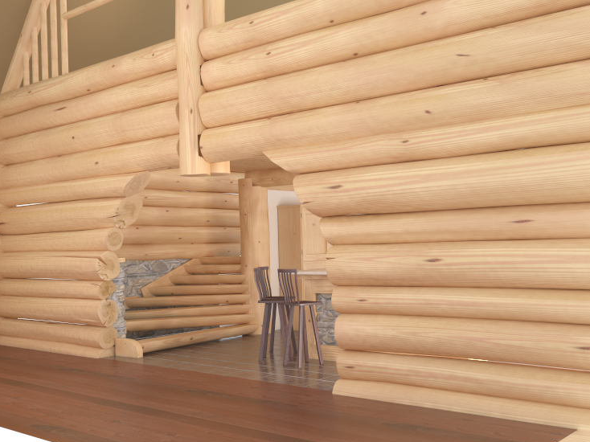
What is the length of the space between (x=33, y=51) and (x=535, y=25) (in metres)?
8.86

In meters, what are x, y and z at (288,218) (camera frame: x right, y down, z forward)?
(-0.12, -0.04, 13.75)

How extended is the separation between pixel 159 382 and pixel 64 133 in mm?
4711

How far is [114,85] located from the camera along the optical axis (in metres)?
10.7

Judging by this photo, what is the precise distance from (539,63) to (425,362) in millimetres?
3042

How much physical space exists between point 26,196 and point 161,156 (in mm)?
3672

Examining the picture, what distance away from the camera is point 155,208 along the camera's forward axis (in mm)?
13207

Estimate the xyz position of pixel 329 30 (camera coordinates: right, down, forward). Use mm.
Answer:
(380, -2119, 8062)

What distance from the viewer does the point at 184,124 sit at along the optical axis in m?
9.33

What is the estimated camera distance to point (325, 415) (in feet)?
22.2

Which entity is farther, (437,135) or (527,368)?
(437,135)

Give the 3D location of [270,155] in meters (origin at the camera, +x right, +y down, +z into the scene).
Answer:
(-0.29, -0.78, 8.54)

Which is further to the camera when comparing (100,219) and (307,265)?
(307,265)

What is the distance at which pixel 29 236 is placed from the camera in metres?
12.2

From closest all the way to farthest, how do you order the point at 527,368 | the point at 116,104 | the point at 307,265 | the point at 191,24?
the point at 527,368, the point at 191,24, the point at 116,104, the point at 307,265

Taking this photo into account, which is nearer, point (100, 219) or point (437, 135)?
point (437, 135)

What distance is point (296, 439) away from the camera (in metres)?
5.94

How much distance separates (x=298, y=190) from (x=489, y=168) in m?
2.27

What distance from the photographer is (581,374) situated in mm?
6228

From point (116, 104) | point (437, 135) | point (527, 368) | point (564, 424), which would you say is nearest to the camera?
point (564, 424)

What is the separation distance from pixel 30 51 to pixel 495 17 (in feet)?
28.6

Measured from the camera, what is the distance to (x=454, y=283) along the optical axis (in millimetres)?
6982

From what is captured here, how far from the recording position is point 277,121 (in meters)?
8.44
